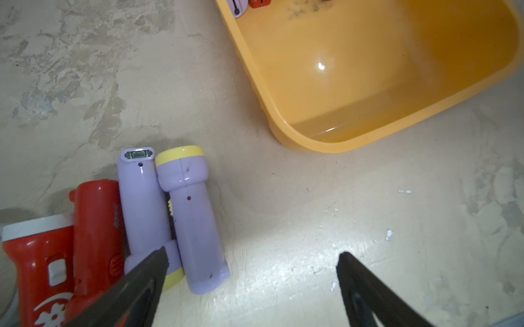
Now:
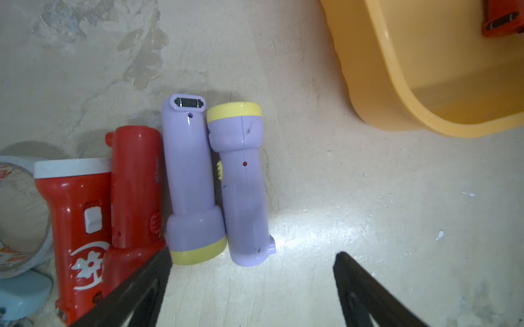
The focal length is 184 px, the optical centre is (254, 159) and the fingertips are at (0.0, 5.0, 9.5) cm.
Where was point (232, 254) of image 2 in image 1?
[189, 285]
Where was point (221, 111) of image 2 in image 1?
[164, 156]
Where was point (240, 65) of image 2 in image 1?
[187, 115]
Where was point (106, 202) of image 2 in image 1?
[69, 253]
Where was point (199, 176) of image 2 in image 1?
[152, 216]
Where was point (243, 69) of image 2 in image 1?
[190, 117]
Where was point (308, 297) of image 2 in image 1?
[275, 318]
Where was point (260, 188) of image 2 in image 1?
[207, 216]
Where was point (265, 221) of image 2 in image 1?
[217, 247]
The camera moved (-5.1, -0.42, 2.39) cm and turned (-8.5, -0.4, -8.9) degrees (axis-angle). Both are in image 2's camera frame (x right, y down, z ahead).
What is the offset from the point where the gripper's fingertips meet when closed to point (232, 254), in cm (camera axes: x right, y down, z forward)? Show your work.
Match in image 1: (189, 285)
Lens distortion: small
Corrected for the turn = (189, 285) rotated by (8.5, 0.4, 8.9) degrees = (180, 238)
Shift in x = 180 - 232 = -52 px
Pixels from centre = 180 - 254 = -74 px
Depth = (focal length * move right - pixels from centre * move ahead) / shift = (184 * (-5.1) - (-74) * 2.39) / (-52) = (-938.4 - (-176.86)) / (-52) = -761.54 / (-52) = 14.6 cm
Right of the camera ≈ -1.8 cm
Down from the camera ≈ 7.2 cm
From the fingertips = (right, down, depth) - fingertips = (-1.8, 7.2, 14.6) - (0.0, 5.0, 9.5) = (-1.8, 2.2, 5.1) cm
Would the fingertips close on that exact spot? no
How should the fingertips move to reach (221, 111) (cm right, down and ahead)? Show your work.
Match in image 1: (164, 156)
Lens distortion: small
Corrected for the turn = (164, 156) rotated by (8.5, 0.4, 8.9) degrees = (168, 114)
Shift in x = 168 - 221 = -53 px
Pixels from centre = 168 - 254 = -86 px
Depth = (focal length * move right - pixels from centre * move ahead) / shift = (184 * (-5.1) - (-86) * 2.39) / (-53) = (-938.4 - (-205.54)) / (-53) = -732.86 / (-53) = 13.8 cm
Right of the camera ≈ -2.5 cm
Down from the camera ≈ -3.4 cm
From the fingertips = (right, down, depth) - fingertips = (-2.5, -3.4, 13.8) - (0.0, 5.0, 9.5) = (-2.5, -8.4, 4.3) cm
Would the fingertips close on that exact spot? no
